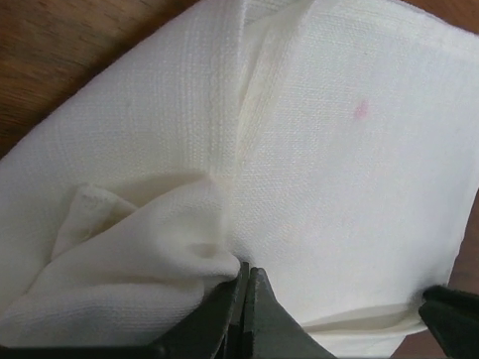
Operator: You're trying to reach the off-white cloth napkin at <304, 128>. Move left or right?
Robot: Right
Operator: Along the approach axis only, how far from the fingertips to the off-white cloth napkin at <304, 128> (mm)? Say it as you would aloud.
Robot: Thirty-two millimetres
